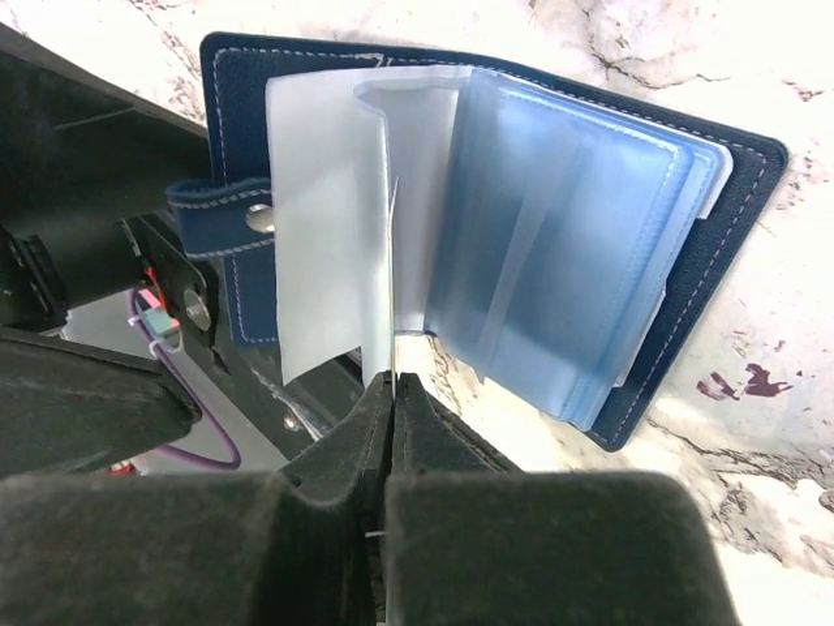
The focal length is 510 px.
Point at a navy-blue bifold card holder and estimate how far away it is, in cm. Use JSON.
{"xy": [525, 215], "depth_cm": 14.5}
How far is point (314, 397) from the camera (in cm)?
30.4
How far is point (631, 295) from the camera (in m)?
0.134
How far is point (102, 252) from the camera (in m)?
0.340
